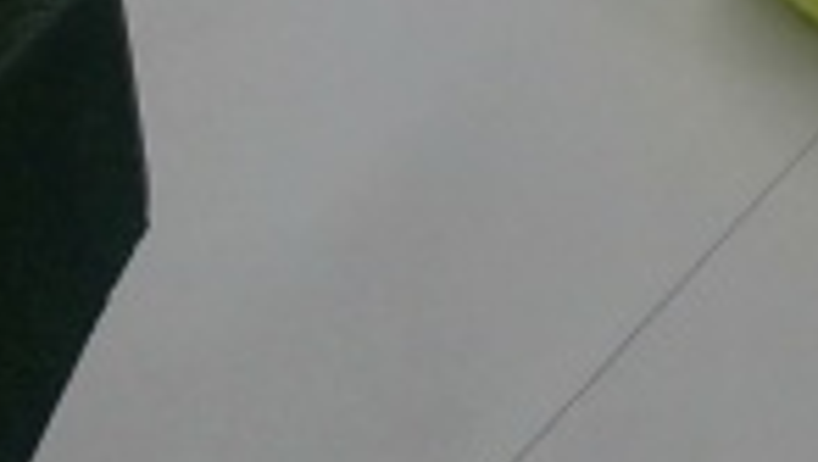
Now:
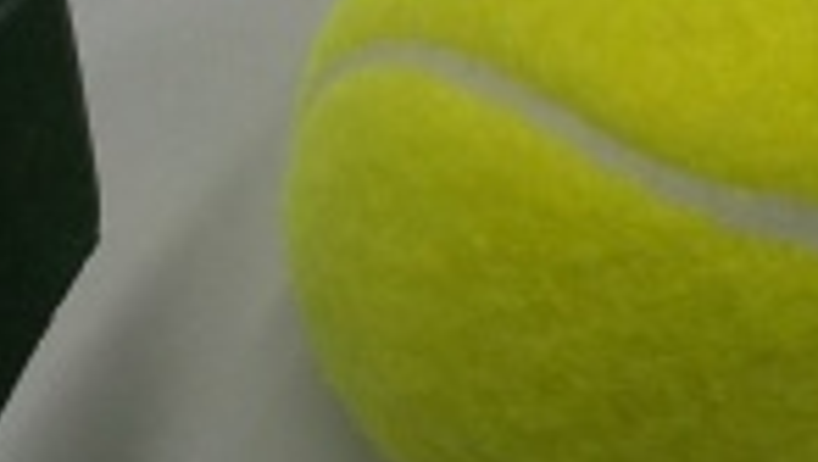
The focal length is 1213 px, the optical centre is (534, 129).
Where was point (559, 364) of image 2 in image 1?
out of view
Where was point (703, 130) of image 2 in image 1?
out of view
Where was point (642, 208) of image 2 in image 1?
out of view
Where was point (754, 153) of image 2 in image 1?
out of view
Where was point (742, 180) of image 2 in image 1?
out of view
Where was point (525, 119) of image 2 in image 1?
out of view
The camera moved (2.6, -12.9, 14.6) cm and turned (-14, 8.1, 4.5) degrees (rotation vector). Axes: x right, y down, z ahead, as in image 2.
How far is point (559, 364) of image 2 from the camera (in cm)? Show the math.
Same point in image 1: out of view, so can't triangulate
Estimated depth ≈ 8.1 cm
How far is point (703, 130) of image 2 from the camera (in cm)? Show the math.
Same point in image 1: out of view, so can't triangulate
Estimated depth ≈ 7.8 cm
